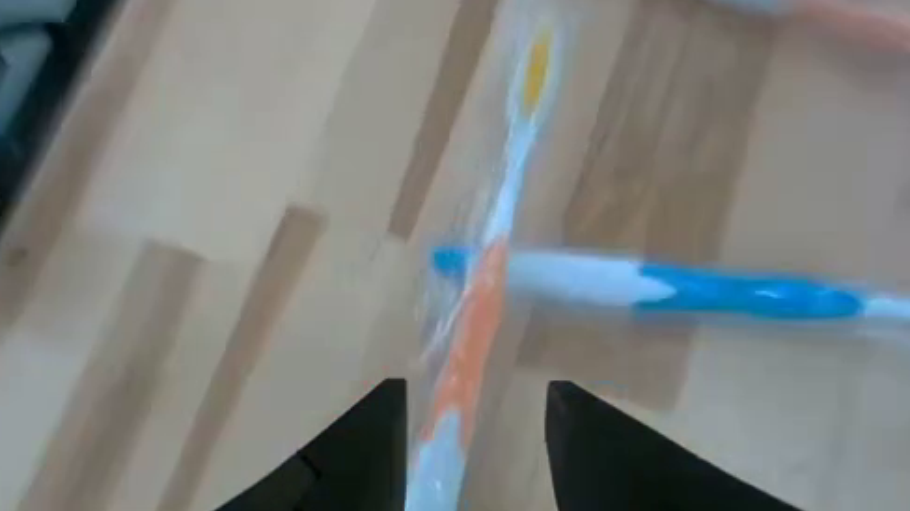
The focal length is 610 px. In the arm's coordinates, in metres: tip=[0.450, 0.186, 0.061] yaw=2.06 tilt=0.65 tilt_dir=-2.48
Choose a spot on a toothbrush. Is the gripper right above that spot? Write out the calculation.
Toothbrush: pixel (439, 465)
Where the gripper would land: (484, 431)
Gap right in the picture ≈ -0.014 m
Gap up in the picture ≈ -0.009 m
Picture right, in the arm's axes = (cos(yaw), sin(yaw)) = (cos(2.06), sin(2.06)) = (-0.470, 0.883)
Picture up, in the arm's axes = (-sin(yaw), cos(yaw)) = (-0.883, -0.470)
Move = gap right × picture right + gap up × picture up = -0.014 × (-0.470, 0.883) + (-0.009) × (-0.883, -0.470) = (0.015, -0.008) m
Goal = tip + move = (0.450, 0.186) + (0.015, -0.008) = (0.465, 0.178) m
Distance to move = √(0.015² + (-0.008)²) = 0.017 m
Lined up (within 0.02 m)? 0.017 < 0.02, so yes
